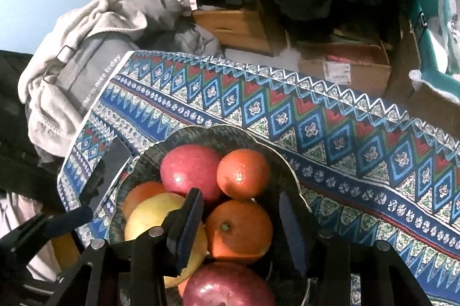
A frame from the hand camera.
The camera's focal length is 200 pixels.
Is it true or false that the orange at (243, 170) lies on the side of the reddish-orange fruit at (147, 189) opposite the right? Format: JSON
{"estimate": "false"}

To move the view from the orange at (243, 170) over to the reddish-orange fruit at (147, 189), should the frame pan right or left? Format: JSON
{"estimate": "left"}

